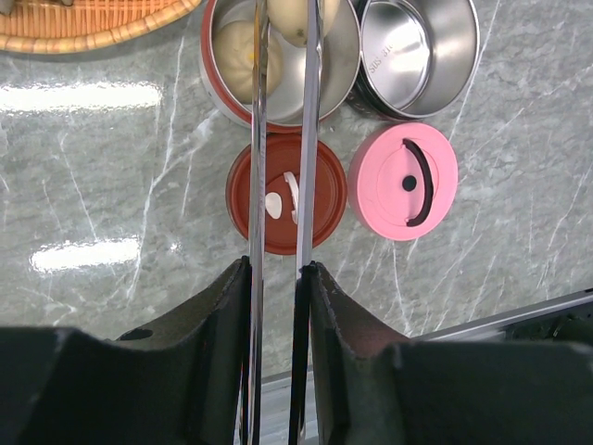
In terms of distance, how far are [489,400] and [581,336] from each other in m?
0.606

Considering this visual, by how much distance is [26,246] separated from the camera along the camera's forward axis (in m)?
0.292

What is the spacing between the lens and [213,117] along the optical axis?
0.316 m

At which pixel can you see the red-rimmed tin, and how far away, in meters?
[341, 65], 0.280 meters

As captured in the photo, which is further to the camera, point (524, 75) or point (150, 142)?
point (524, 75)

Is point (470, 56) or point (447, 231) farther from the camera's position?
point (447, 231)

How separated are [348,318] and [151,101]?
0.278 metres

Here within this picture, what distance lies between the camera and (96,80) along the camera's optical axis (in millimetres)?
282

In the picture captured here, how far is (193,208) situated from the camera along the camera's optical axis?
32.8 cm

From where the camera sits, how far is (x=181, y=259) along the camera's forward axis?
334mm

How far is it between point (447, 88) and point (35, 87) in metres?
0.340

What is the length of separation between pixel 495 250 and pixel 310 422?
1.014 ft

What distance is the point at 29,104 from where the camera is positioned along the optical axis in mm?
272

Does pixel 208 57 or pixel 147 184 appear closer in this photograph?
pixel 208 57

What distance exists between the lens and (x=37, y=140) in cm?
27.8

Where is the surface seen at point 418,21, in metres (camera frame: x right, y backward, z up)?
(0.117, -0.340, 0.192)

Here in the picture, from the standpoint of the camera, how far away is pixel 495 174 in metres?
0.431

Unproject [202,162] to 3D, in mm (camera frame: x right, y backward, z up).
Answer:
(-82, -321, 55)
